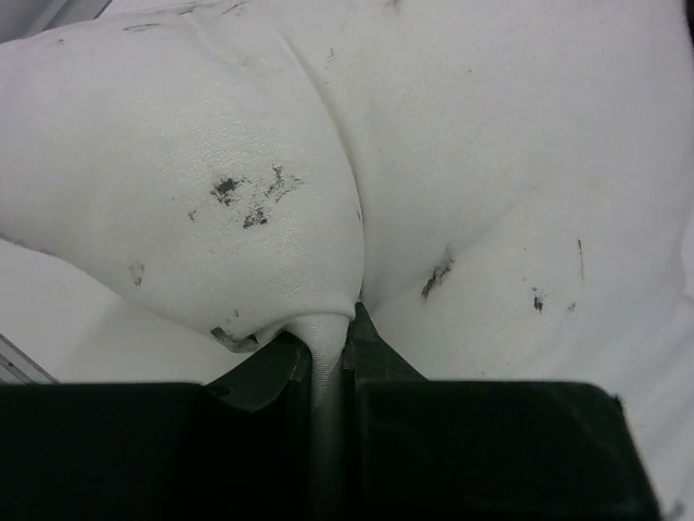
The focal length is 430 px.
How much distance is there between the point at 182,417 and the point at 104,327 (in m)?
0.402

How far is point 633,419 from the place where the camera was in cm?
31.6

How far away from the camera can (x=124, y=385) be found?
0.035m

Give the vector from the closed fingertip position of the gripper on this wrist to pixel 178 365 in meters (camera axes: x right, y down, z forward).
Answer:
(-0.141, 0.072, 0.220)

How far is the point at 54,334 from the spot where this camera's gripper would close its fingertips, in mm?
350

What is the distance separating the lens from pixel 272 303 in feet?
0.352

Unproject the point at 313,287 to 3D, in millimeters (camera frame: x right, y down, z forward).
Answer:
(-8, 6, 109)

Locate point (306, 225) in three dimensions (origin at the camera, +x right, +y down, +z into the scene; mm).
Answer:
(-10, -10, 109)

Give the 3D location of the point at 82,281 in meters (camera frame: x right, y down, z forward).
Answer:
(-0.238, 0.016, 0.380)

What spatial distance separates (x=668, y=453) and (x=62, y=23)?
63.0 centimetres

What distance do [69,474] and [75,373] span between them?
0.423m

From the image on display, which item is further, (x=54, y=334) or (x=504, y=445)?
(x=54, y=334)

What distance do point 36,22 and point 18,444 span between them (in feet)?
1.621

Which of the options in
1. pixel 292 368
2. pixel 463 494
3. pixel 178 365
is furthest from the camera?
pixel 178 365

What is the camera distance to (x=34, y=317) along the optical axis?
0.382 m

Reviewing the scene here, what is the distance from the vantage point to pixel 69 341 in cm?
38.0

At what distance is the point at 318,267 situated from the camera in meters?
0.110

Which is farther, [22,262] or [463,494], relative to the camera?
[22,262]

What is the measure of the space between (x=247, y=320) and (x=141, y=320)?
1.030 feet

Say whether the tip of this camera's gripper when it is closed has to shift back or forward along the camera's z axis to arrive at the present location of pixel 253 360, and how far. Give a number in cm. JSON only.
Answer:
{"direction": "back", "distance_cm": 5.5}

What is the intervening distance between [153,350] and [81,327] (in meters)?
0.071

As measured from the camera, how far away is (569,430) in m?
0.032

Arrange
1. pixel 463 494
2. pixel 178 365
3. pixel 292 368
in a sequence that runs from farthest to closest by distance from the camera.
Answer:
pixel 178 365 > pixel 292 368 > pixel 463 494

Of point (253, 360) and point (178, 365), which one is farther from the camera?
point (178, 365)

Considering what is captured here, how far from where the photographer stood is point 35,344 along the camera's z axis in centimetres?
38.1

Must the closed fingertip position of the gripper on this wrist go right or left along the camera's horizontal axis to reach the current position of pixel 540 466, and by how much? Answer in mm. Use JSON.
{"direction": "right", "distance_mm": 20}

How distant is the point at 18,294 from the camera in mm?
382
